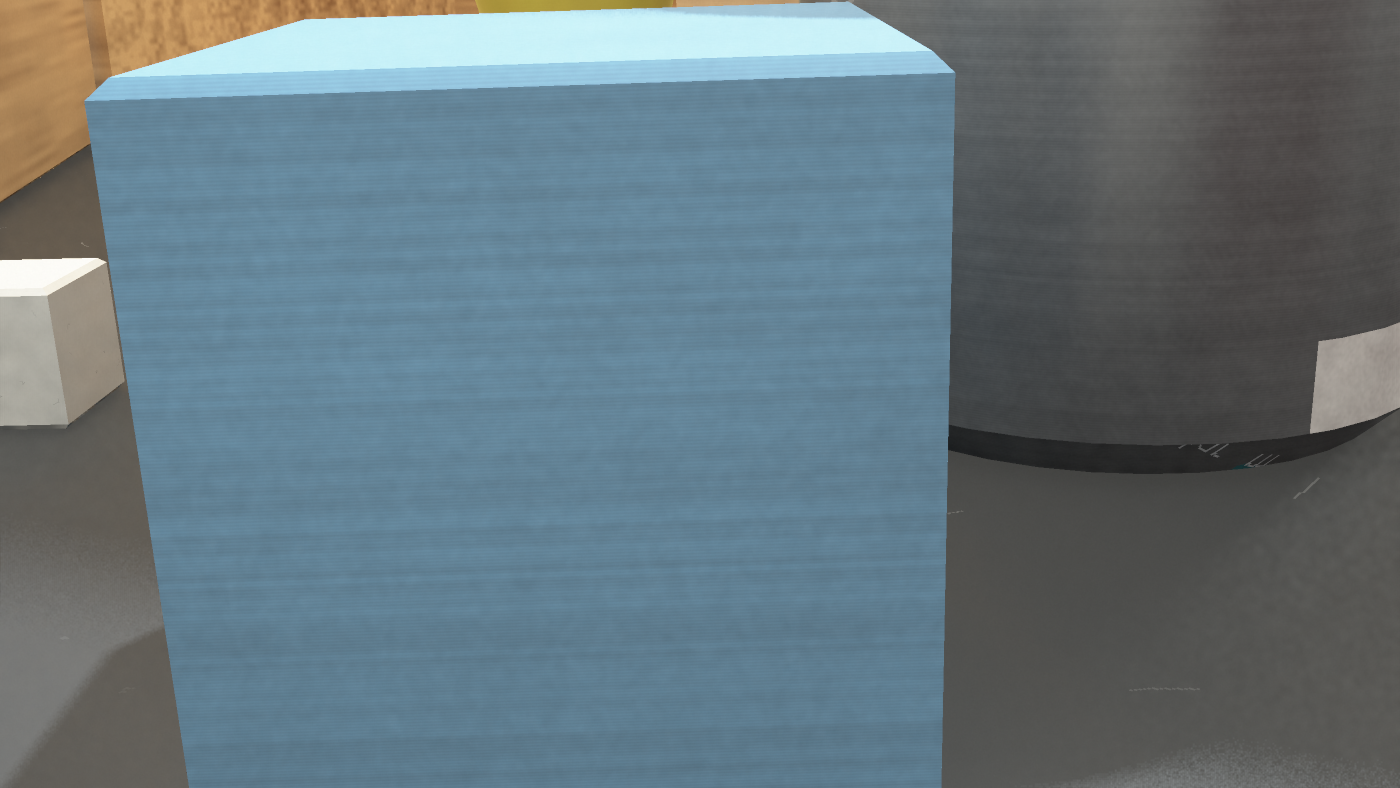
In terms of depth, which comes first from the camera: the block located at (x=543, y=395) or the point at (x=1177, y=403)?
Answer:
the block located at (x=543, y=395)
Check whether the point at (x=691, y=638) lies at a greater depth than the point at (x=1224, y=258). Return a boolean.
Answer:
false
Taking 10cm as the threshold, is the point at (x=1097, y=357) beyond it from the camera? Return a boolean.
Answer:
true
